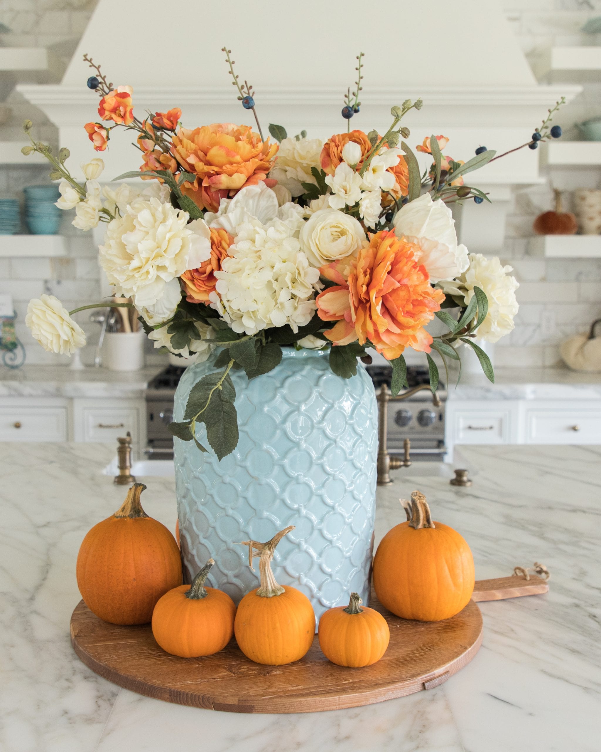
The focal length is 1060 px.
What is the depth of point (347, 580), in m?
1.167
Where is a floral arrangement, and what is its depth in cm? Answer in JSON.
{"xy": [282, 246], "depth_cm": 100.5}
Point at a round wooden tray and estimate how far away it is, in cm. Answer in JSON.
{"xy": [278, 684], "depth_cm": 106.1}
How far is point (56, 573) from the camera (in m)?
1.370
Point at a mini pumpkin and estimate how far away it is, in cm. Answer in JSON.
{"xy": [273, 614], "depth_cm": 106.8}
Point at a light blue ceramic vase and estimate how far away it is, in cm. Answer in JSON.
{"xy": [285, 481], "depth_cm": 111.3}
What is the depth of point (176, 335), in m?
1.092
